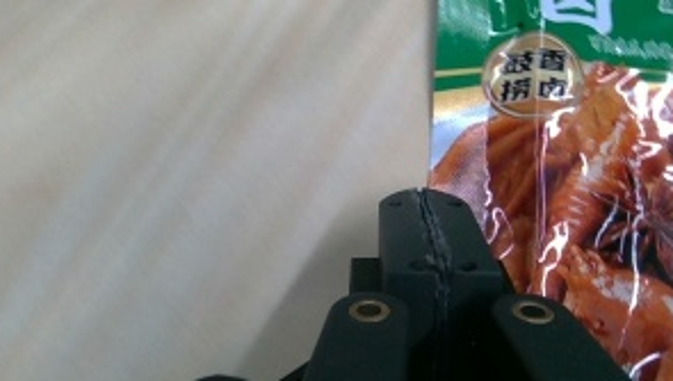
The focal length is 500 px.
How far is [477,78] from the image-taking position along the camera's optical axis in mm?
132

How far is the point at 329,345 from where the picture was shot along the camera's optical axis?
6.3 cm

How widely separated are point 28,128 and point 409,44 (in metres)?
0.096

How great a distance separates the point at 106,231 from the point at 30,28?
5.8cm

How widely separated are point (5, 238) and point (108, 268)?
2.2 centimetres

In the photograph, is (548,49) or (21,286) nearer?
(21,286)

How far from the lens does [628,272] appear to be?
11.2cm

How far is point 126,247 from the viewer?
110 millimetres

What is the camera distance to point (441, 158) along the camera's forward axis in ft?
0.404

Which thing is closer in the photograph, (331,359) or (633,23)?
(331,359)

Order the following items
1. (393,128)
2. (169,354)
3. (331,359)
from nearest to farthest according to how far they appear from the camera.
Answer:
(331,359) < (169,354) < (393,128)

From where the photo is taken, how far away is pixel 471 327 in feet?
0.244

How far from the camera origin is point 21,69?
4.89 inches

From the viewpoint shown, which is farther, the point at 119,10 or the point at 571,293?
the point at 119,10

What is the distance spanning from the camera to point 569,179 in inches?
4.69

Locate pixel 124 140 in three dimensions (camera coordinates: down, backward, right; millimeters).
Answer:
(-12, -119, -49)

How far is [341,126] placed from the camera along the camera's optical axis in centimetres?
12.4

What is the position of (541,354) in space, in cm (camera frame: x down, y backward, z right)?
(2.0, -5.9, 2.6)

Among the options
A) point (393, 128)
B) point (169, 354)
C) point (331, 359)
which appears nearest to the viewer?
point (331, 359)

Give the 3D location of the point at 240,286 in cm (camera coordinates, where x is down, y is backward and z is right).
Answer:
(2.1, -10.8, -2.0)

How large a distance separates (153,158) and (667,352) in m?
0.118

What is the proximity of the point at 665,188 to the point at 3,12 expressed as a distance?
0.563 feet

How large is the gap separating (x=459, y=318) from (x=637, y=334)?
5.4 cm
